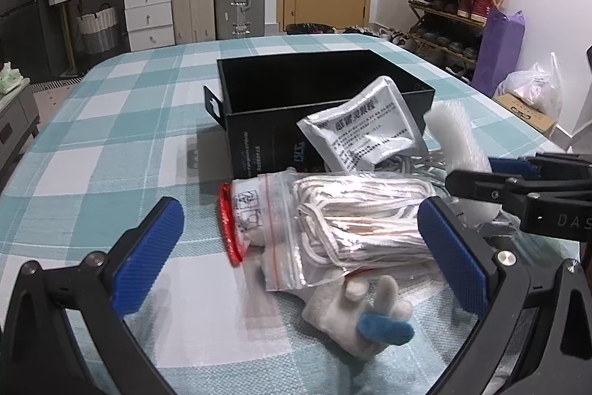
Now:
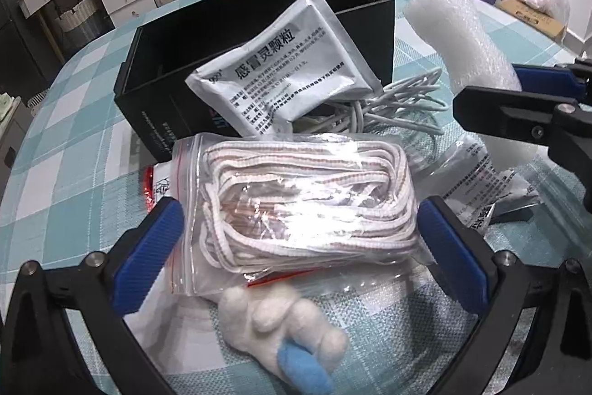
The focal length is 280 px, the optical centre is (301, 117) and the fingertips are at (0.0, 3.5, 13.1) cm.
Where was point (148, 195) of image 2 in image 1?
[224, 204]
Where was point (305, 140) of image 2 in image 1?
[386, 178]
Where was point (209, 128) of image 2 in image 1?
[290, 162]
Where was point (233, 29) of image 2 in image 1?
[312, 86]
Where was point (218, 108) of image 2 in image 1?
[319, 148]
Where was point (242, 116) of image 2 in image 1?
[339, 157]
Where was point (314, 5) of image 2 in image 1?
[388, 86]
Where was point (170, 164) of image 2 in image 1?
[254, 182]
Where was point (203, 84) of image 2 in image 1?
[313, 129]
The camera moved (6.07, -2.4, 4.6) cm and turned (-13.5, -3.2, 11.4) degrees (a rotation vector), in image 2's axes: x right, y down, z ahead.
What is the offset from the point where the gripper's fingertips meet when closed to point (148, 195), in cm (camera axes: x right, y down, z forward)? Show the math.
In image 1: (224, 204)
Lens distortion: too large to triangulate
Depth by eye: about 15.1 cm
Right of the camera: about -9.6 cm
Down from the camera: about 4.9 cm
Offset = (right, down, depth) - fingertips = (-9.6, 4.9, 15.1) - (0.0, 3.5, 13.1) = (-9.6, 1.4, 2.0) cm
If I closed now, would that point be between the fingertips? no
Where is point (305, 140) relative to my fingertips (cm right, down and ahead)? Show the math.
In image 1: (386, 178)
Lens distortion: small
Without the rotation = (386, 178) rotated by (13.5, 3.2, -11.4) degrees = (406, 93)
Parallax in x = 406 - 305 = 101 px
Pixels from centre = 406 - 301 = 105 px
Depth = (focal length * move right - pixels from centre * move ahead) / parallax = (280 * 6.07 - 105 * 4.6) / 101 = (1699.6 - 483) / 101 = 1216.6 / 101 = 12.0 cm
Right of the camera = (x - centre x) * depth / focal length = (305 - 301) * 12.0 / 280 = 0.2 cm
Down from the camera = (y - centre y) * depth / focal length = (140 - 117) * 12.0 / 280 = 1.0 cm
Offset = (right, down, depth) - fingertips = (0.2, 1.0, 12.0) - (0.0, 3.5, 13.1) = (0.2, -2.5, -1.1) cm
If I closed now, would that point be between the fingertips? no
